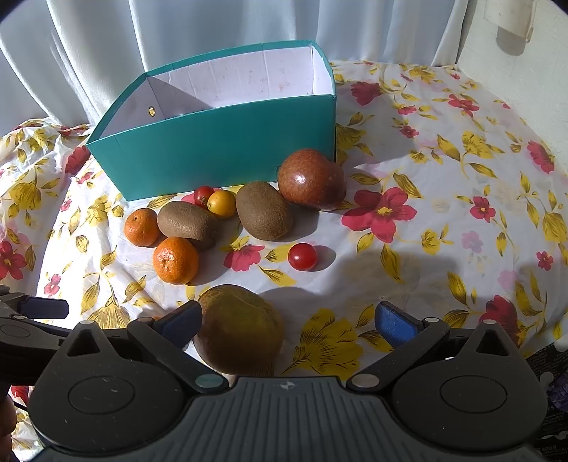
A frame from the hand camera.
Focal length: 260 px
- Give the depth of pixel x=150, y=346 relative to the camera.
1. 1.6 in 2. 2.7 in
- 2. 2.7 in
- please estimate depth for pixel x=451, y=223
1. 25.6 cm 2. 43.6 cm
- 1. 25.6 cm
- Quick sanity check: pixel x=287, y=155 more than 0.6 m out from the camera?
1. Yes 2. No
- 2. No
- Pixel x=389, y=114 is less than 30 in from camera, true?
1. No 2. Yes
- 2. Yes
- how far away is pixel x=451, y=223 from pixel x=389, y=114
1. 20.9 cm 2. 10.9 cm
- 1. 20.9 cm
